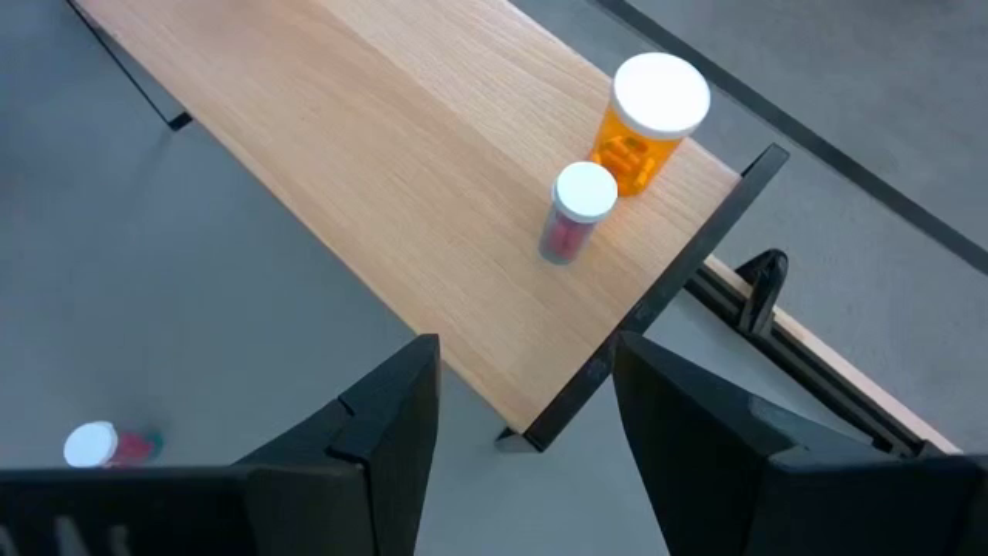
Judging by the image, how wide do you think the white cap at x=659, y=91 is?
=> Best guess: 0.043 meters.
